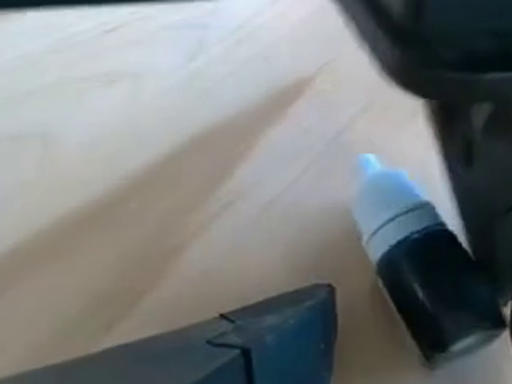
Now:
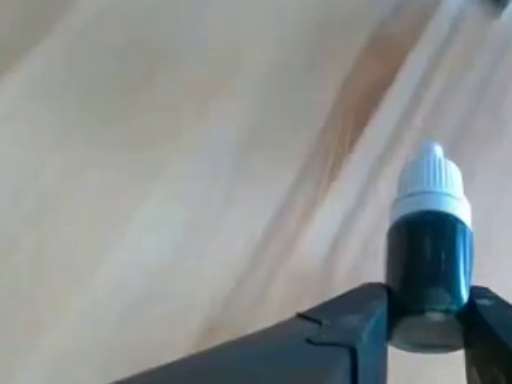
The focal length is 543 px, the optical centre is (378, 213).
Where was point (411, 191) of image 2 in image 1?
moved
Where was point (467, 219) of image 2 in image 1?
moved
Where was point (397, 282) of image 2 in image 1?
on the gripper
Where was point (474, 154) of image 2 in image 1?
out of view
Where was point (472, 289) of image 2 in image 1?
on the gripper
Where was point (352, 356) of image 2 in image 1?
on the gripper
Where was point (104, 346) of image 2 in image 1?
out of view
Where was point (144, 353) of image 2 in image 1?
out of view
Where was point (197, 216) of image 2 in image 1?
out of view
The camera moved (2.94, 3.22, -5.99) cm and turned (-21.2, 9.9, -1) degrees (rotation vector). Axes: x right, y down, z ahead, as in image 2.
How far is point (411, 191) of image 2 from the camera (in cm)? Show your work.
In image 1: it moved, so can't triangulate
Depth by eye: about 11.2 cm
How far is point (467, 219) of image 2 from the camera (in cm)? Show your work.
In image 1: it moved, so can't triangulate
Depth by eye: about 11.0 cm
